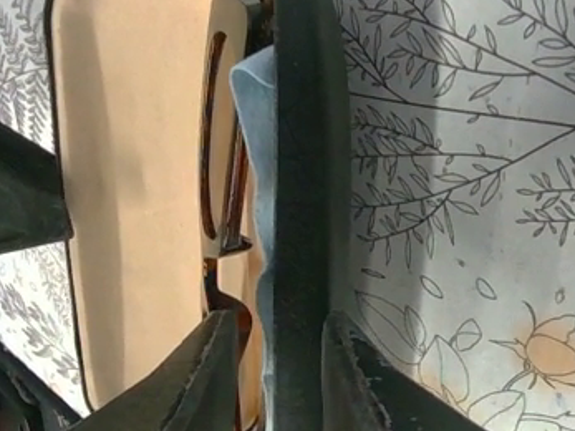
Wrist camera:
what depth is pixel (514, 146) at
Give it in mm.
154 millimetres
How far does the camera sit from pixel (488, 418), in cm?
17.7 centimetres
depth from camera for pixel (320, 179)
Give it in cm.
13.9 centimetres
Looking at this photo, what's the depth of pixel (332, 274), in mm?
143 millimetres
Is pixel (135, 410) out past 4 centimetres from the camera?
yep
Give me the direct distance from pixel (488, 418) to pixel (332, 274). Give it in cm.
6.6 centimetres
